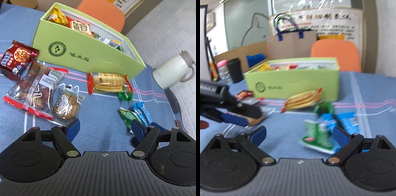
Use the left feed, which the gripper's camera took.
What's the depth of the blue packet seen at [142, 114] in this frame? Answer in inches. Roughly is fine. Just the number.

11

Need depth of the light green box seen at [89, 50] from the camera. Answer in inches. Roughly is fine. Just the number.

8

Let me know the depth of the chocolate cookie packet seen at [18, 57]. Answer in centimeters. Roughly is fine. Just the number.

15

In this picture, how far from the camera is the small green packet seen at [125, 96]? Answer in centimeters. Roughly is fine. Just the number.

27

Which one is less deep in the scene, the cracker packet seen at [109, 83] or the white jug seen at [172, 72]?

cracker packet

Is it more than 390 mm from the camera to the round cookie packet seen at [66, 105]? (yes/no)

No

